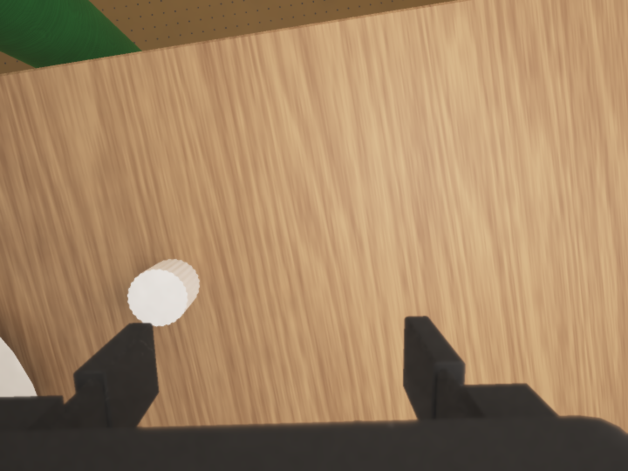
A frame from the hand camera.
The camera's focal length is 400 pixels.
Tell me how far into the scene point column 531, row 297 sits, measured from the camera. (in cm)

Maybe 27.1 cm.

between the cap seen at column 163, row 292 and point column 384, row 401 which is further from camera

Looks like point column 384, row 401.

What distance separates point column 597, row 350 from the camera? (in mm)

Point column 597, row 350 sits about 279 mm away.

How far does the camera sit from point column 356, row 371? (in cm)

I'd estimate 26.9 cm.

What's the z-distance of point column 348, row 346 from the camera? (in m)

Its depth is about 0.266 m.

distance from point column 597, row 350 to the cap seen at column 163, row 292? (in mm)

My estimate is 289 mm.

